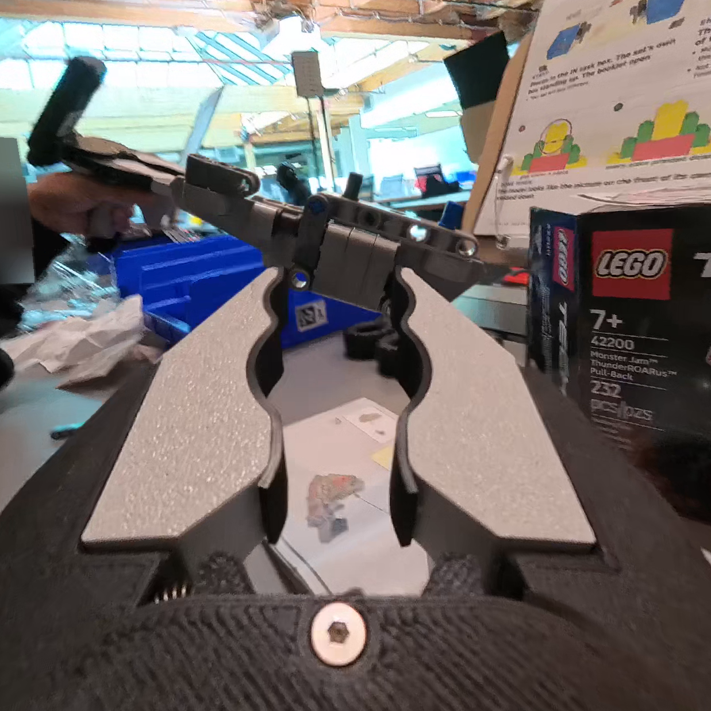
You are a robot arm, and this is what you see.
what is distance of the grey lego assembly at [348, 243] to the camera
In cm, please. 14.2cm
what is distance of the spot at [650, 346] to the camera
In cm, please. 20.6cm
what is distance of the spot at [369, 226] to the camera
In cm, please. 14.6cm
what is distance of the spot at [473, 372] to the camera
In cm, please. 9.3cm
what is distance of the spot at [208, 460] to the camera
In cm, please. 7.4cm
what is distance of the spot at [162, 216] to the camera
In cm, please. 48.5cm
